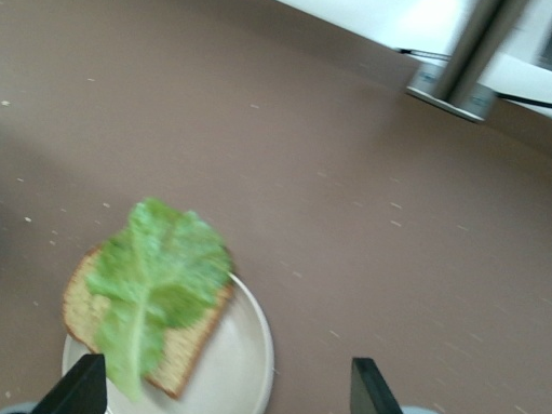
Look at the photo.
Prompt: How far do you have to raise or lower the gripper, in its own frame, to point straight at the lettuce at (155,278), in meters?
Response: For the arm to point straight at the lettuce at (155,278), its up/down shift in the gripper frame is 0.027 meters down.

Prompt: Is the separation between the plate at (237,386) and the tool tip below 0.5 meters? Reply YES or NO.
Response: YES

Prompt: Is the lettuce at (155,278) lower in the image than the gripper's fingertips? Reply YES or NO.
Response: NO.

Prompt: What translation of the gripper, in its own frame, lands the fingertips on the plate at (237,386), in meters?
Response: Using the gripper's own axes, the move from the fingertips to the plate at (237,386) is 0.008 meters left, 0.126 meters down and 0.210 meters forward.

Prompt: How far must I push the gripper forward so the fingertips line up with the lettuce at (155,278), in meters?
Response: Approximately 0.227 meters.

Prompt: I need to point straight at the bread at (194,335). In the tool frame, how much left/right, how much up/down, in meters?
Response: The in-plane displacement from the gripper axis to the bread at (194,335) amounts to 0.047 meters left and 0.079 meters down.

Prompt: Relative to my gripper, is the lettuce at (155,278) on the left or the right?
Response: For the lettuce at (155,278), it's left.

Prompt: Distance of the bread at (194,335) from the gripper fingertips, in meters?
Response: The fingertips are 0.236 meters from the bread at (194,335).

